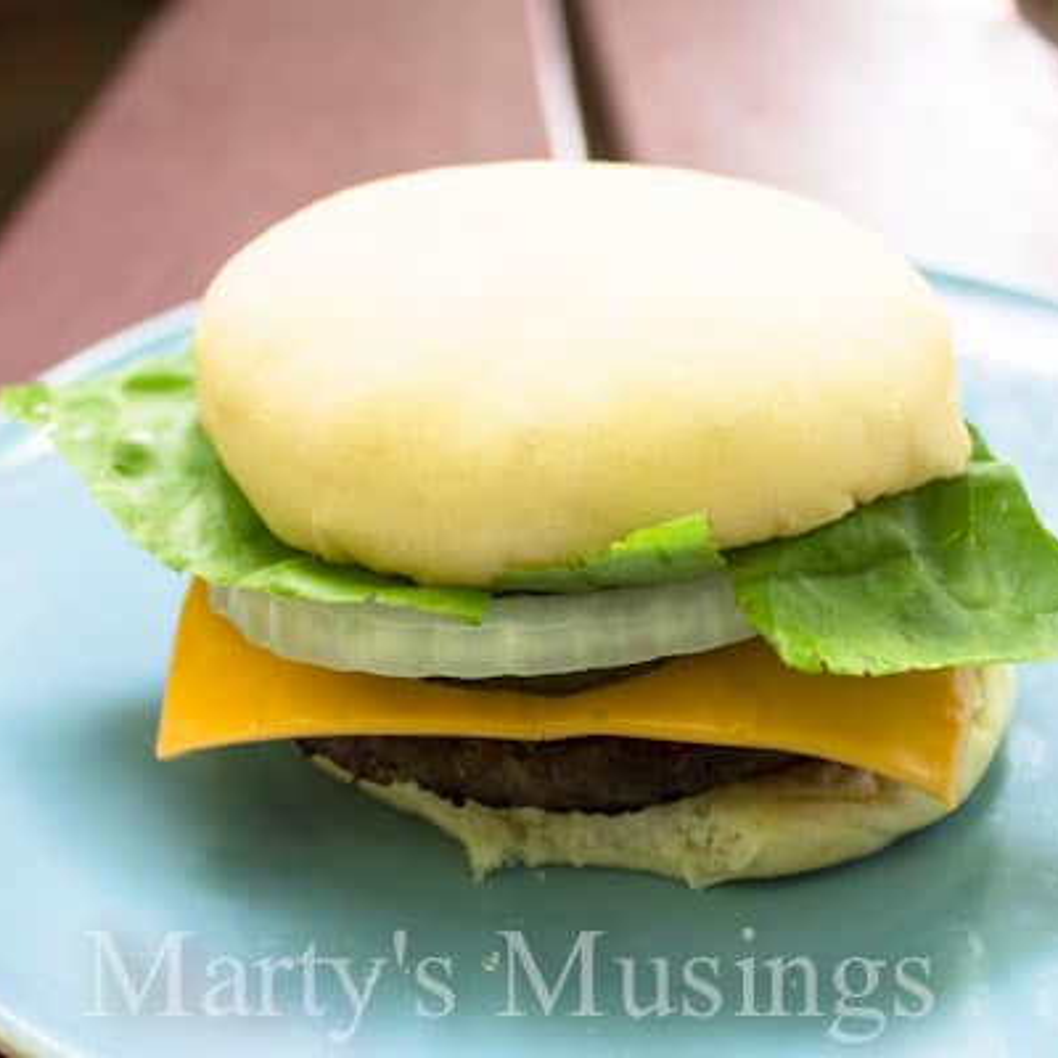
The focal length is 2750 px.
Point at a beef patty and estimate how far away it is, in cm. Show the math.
Location: (548, 768)
Endpoints: (300, 747), (797, 757)
Span in the image = sqrt((797 - 300)^2 + (757 - 747)^2) = 497 px
True span: about 6.7 cm
Depth = focal length * true span / span in the image = 2750 * 6.7 / 497 = 37.1 cm
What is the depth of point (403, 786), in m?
0.378
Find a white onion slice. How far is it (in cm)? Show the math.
Location: (501, 633)
Endpoints: (226, 617), (749, 628)
Span in the image = sqrt((749 - 226)^2 + (628 - 617)^2) = 523 px
True span: about 6.7 cm
Depth = focal length * true span / span in the image = 2750 * 6.7 / 523 = 35.2 cm
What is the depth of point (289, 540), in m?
0.366
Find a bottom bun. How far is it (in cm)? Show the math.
Location: (718, 815)
Endpoints: (321, 768), (977, 784)
Span in the image = sqrt((977 - 321)^2 + (784 - 768)^2) = 656 px
True span: about 8.8 cm
Depth = focal length * true span / span in the image = 2750 * 8.8 / 656 = 36.9 cm
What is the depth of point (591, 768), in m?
0.370
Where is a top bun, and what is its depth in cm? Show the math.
Location: (564, 368)
Endpoints: (199, 374), (950, 358)
Span in the image = sqrt((950 - 199)^2 + (374 - 358)^2) = 751 px
True span: about 9.8 cm
Depth = focal length * true span / span in the image = 2750 * 9.8 / 751 = 35.9 cm
